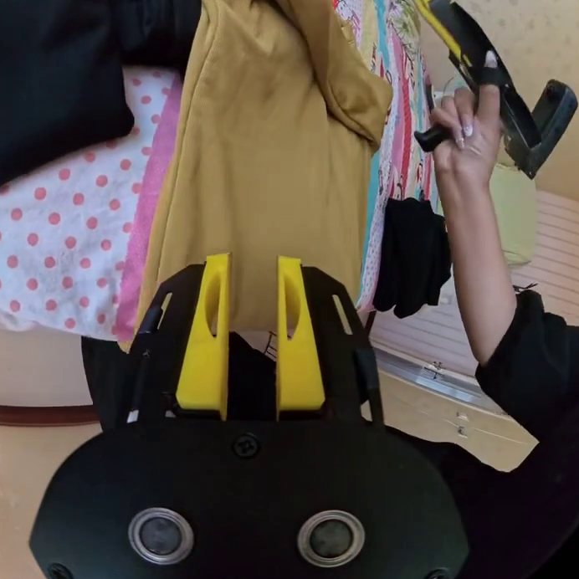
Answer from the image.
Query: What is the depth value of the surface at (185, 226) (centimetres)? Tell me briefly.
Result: The estimated depth of the surface at (185, 226) from the camera is 15.6 cm.
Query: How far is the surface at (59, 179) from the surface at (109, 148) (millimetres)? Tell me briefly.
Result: The 3D distance between the surface at (59, 179) and the surface at (109, 148) comes to 40 mm.
